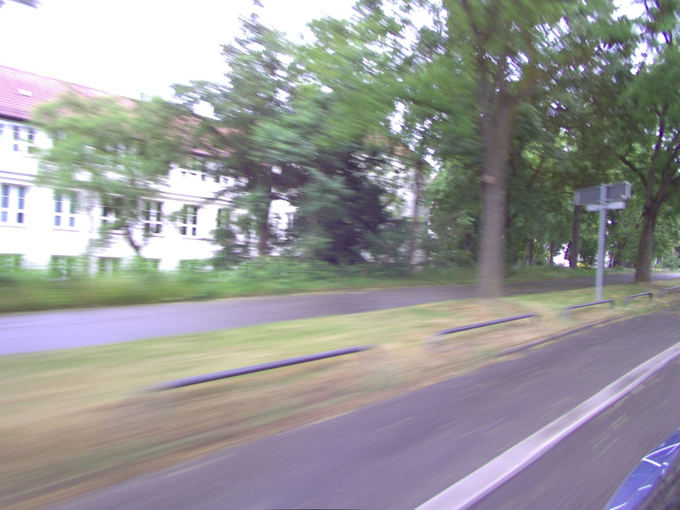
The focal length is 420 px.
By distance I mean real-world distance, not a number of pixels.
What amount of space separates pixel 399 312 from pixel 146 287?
490 cm

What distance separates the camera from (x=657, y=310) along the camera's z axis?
1093 cm

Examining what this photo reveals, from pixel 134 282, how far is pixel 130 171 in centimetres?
1258

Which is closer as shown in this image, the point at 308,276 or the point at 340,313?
the point at 340,313

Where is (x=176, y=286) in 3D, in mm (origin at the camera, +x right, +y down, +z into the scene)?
(-3412, 629, 8617)

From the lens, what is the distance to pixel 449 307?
807 centimetres

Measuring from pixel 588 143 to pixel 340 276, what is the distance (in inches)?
655

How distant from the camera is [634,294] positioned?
44.2 feet

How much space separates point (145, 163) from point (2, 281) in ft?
43.1

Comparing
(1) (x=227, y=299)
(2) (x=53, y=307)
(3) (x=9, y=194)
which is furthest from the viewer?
(3) (x=9, y=194)

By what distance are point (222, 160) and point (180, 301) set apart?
8.23 metres

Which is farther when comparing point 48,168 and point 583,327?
point 48,168

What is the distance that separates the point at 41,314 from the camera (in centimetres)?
662

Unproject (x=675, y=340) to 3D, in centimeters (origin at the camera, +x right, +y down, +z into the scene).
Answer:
(540, 133, 714)

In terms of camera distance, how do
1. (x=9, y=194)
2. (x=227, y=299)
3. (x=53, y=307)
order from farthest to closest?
(x=9, y=194) → (x=227, y=299) → (x=53, y=307)

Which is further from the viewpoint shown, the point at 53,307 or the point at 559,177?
the point at 559,177

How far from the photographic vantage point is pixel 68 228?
26.4 m

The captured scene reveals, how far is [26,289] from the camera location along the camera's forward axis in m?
6.80

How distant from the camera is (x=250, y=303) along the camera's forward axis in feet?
27.8

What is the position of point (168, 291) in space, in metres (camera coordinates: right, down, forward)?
(-3.48, 0.72, 8.40)

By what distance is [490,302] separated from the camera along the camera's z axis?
822 centimetres

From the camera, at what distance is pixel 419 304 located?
855 cm

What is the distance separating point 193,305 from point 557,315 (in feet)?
22.1
